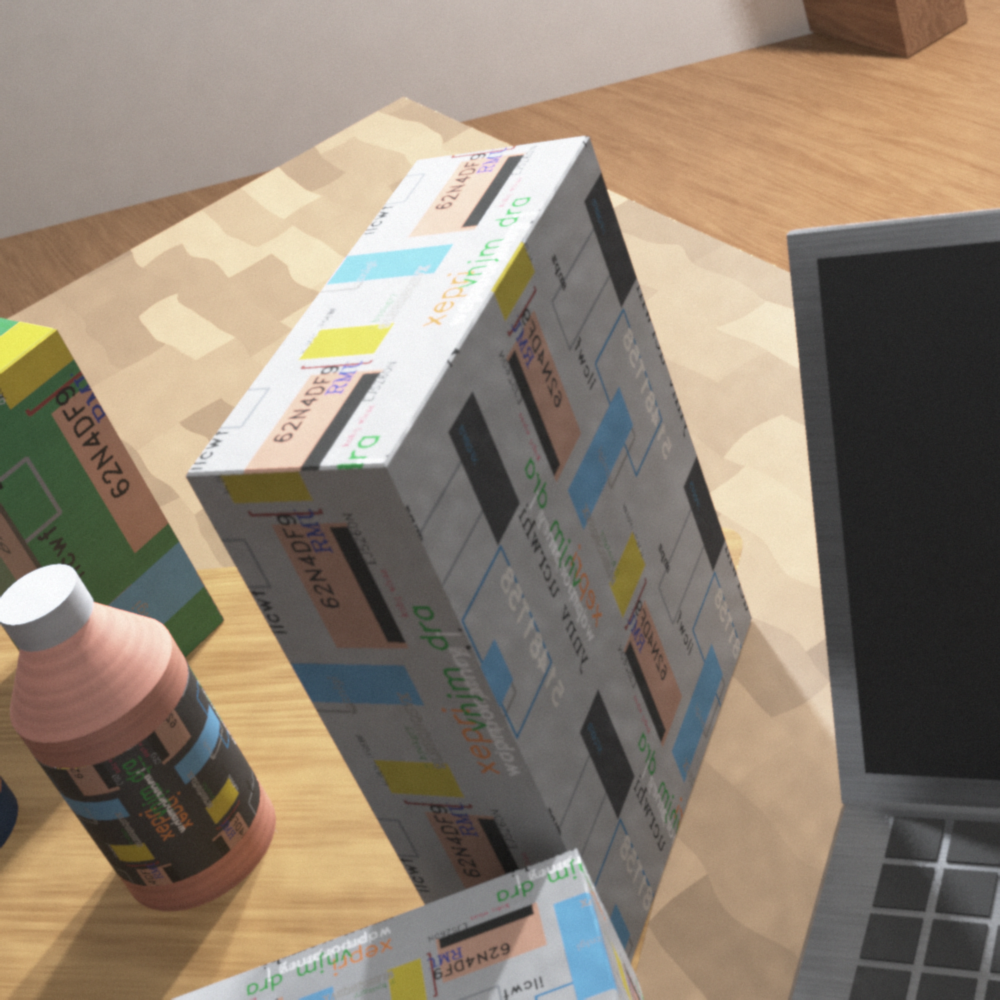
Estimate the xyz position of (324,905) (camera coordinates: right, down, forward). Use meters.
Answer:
(-0.063, 0.146, 0.612)

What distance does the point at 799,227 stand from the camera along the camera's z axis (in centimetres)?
231.1

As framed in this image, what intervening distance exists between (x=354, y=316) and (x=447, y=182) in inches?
2.94

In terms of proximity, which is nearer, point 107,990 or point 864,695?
point 864,695

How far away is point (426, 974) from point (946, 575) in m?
0.20

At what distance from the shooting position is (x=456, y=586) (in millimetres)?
454

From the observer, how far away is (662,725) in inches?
22.58

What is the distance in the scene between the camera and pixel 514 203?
0.52 metres

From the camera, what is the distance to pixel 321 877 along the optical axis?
2.045 feet

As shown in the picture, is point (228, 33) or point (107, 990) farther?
point (228, 33)

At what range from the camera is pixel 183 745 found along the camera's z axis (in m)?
0.60

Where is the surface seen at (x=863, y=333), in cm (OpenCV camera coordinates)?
(11.0, -5.0, 51.6)

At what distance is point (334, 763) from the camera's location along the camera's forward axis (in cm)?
67.0

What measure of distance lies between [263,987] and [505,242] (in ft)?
0.75

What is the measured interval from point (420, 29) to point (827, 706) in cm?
246.1

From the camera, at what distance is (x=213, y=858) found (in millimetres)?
625

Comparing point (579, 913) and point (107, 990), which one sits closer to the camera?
point (579, 913)

